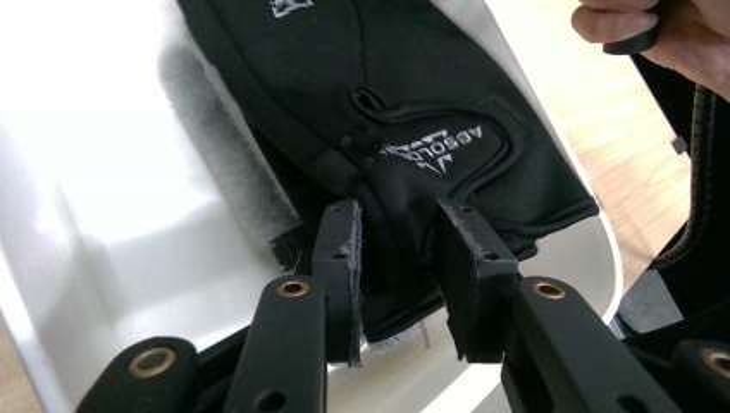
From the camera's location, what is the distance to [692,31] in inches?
6.95

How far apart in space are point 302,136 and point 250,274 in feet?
0.261

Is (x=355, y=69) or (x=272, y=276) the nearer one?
(x=355, y=69)

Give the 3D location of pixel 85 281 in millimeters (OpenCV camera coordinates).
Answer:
(-110, 30, 146)

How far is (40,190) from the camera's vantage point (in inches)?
5.79

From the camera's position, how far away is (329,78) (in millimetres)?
145

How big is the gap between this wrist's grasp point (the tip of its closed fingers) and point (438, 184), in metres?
0.021

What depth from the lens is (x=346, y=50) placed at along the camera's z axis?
150 mm

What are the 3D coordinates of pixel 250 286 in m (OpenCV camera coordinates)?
(-0.055, 0.038, 0.179)

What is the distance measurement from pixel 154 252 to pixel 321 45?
0.113m

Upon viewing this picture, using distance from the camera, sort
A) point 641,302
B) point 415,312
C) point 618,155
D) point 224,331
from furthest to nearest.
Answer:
point 641,302 → point 618,155 → point 224,331 → point 415,312

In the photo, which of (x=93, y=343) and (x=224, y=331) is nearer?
(x=93, y=343)

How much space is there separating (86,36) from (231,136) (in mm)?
78

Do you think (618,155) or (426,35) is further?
(618,155)

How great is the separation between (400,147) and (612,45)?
0.144 metres

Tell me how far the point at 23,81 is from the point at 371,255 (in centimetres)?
16.5

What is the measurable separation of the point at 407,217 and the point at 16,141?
0.159 meters

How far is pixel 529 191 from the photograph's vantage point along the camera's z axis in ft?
0.446

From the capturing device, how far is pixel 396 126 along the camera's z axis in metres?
0.139

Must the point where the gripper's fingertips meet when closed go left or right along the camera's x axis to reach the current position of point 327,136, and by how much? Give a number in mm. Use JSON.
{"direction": "left", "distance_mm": 23}

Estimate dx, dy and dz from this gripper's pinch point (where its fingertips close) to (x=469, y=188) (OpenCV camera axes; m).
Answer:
(0.025, -0.013, 0.011)

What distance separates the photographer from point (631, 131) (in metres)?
0.478

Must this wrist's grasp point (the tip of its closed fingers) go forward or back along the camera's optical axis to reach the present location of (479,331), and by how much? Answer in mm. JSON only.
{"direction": "back", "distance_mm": 35}

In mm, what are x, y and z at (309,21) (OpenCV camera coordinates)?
(-23, -76, 154)

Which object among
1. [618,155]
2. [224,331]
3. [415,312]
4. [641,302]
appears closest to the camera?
[415,312]

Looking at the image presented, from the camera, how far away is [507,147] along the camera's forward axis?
0.461ft

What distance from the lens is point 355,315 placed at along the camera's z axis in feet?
0.265
